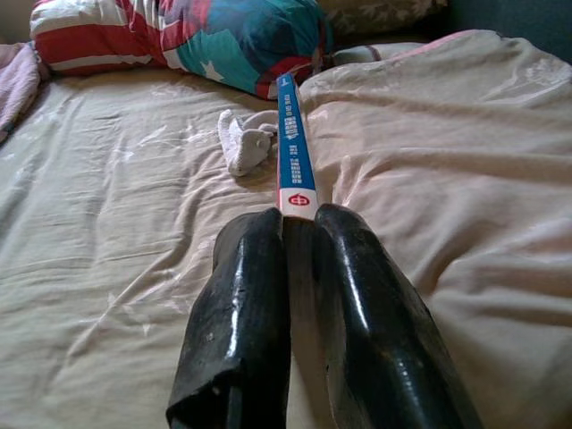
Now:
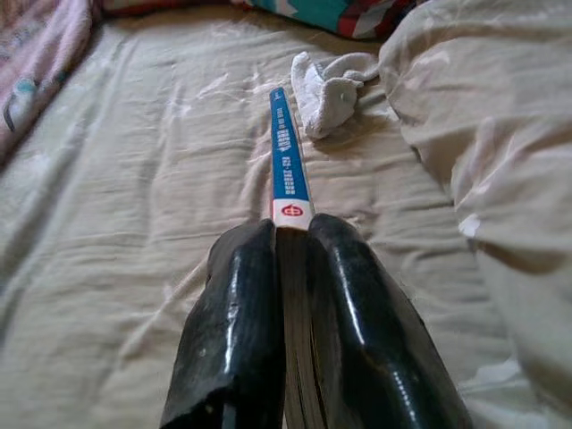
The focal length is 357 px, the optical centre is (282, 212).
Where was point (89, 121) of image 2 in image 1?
[37, 166]
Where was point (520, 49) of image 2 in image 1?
[370, 110]
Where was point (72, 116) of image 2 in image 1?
[20, 162]
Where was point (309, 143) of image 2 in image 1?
[231, 180]
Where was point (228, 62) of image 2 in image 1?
[166, 116]
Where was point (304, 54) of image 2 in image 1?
[228, 110]
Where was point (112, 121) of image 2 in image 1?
[59, 166]
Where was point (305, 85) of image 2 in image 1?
[229, 135]
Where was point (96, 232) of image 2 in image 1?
[46, 259]
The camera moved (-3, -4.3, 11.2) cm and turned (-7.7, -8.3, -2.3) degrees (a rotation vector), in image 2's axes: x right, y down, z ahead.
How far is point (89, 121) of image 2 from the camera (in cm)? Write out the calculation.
Same point in image 1: (37, 166)
Lens distortion: small
Corrected for the turn = (37, 166) rotated by (7.7, 8.3, 2.3) degrees = (104, 114)
Shift in x = 104 − 89 = 15 px
Pixels from centre = 104 − 282 = -178 px
Depth = (focal length × move right − pixels from centre × move ahead) / shift = (357 × (-3) − (-178) × 11.2) / 15 = (-1071 − (-1993.6)) / 15 = 922.6 / 15 = 61.5 cm
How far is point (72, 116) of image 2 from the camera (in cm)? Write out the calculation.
Same point in image 1: (20, 162)
Lens distortion: small
Corrected for the turn = (20, 162) rotated by (7.7, 8.3, 2.3) degrees = (89, 110)
Shift in x = 89 − 72 = 17 px
Pixels from centre = 89 − 282 = -193 px
Depth = (focal length × move right − pixels from centre × move ahead) / shift = (357 × (-3) − (-193) × 11.2) / 17 = (-1071 − (-2161.6)) / 17 = 1090.6 / 17 = 64.2 cm
